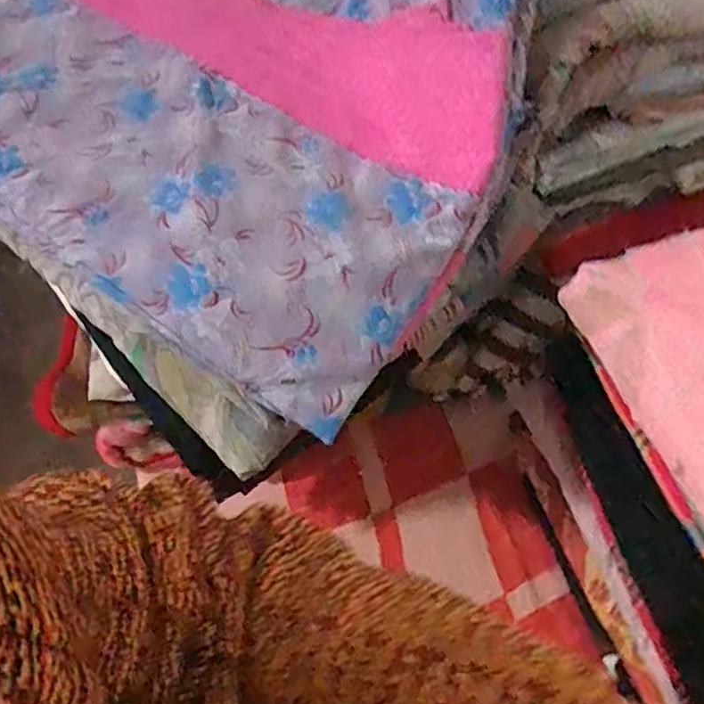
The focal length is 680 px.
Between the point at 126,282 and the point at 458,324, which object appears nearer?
the point at 126,282

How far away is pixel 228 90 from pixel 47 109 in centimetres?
15.7

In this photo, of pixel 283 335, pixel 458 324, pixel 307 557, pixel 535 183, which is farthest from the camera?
pixel 458 324

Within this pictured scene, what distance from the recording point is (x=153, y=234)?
1.692ft

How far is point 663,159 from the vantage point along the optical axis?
0.710m

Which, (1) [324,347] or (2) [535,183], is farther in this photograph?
(2) [535,183]

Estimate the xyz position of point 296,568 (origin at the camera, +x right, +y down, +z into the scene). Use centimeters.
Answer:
(-2.3, 9.0, 28.2)

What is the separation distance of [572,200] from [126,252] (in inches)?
17.69

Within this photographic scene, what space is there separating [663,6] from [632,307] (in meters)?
0.265

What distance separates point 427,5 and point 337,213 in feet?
0.622

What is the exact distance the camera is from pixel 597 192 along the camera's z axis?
28.25 inches

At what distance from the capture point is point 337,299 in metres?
0.517

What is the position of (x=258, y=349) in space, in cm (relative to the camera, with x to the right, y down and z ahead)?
(-7.1, -0.2, 51.1)

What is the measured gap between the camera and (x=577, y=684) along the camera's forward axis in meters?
0.212

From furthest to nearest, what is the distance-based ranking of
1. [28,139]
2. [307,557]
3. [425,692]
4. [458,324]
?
[458,324] > [28,139] > [307,557] > [425,692]

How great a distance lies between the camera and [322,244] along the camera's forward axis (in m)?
0.524

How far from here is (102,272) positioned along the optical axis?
0.537 meters

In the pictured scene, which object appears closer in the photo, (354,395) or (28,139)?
(354,395)

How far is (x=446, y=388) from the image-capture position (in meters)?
0.840

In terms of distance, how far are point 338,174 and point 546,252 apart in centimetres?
29.8

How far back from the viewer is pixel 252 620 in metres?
0.261

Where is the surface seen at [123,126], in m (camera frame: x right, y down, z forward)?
(-0.200, -0.196, 0.587)

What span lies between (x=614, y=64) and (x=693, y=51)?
0.078 m
